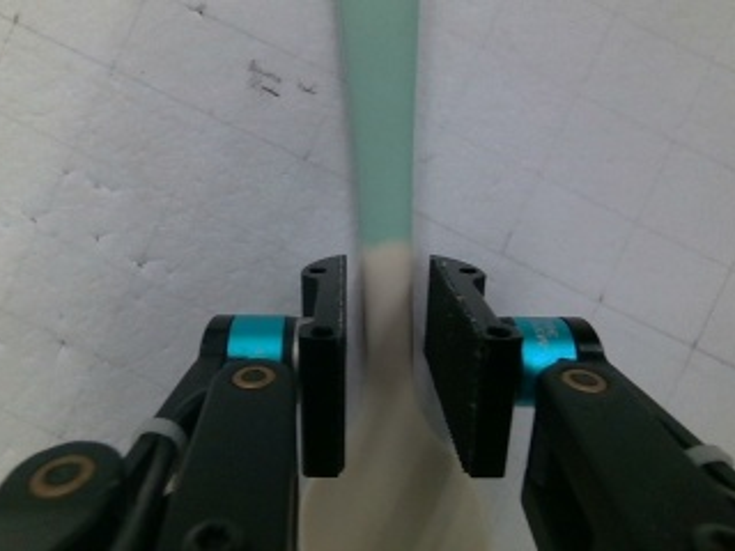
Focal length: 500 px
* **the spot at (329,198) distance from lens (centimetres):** 10.9
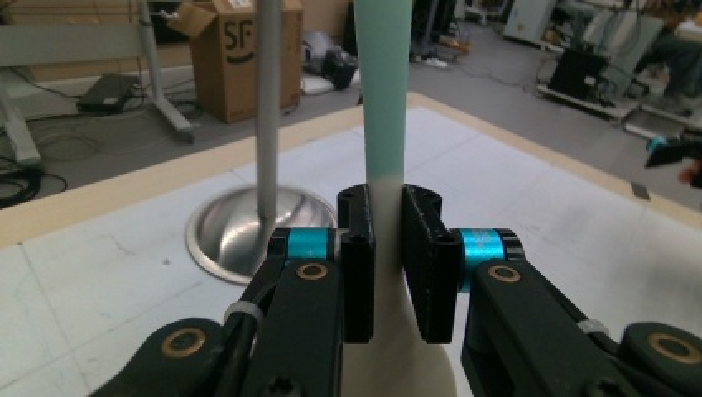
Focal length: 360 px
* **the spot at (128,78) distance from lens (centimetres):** 209.1
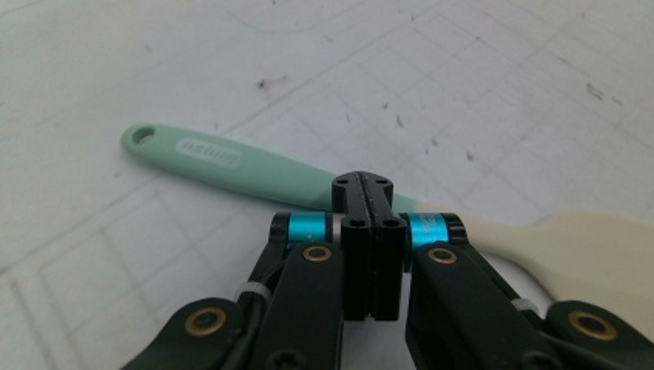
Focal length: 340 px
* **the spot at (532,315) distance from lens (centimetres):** 5.9
